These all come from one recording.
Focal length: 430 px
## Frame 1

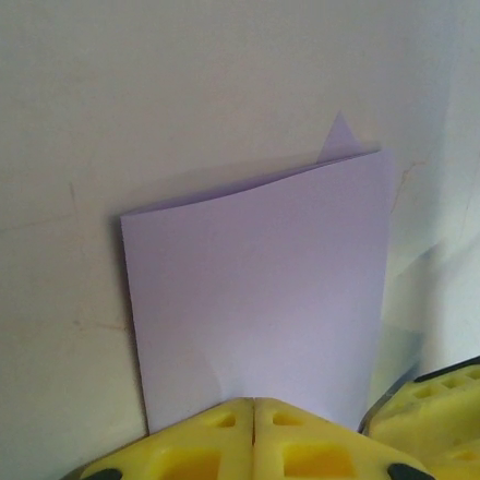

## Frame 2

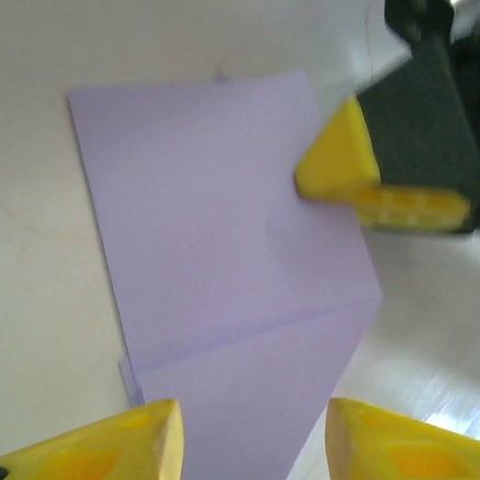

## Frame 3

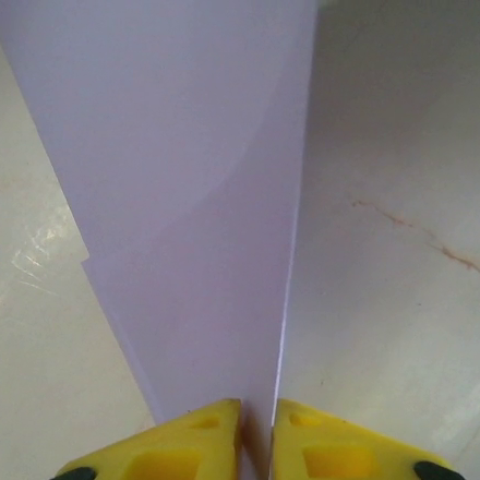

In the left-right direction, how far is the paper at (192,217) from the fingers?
Left: 1.6 centimeters.
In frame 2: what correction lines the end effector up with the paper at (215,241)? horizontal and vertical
Left: 1.5 centimeters, up: 0.2 centimeters.
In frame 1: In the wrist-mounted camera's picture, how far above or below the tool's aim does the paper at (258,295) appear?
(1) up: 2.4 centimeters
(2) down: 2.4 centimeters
(1)
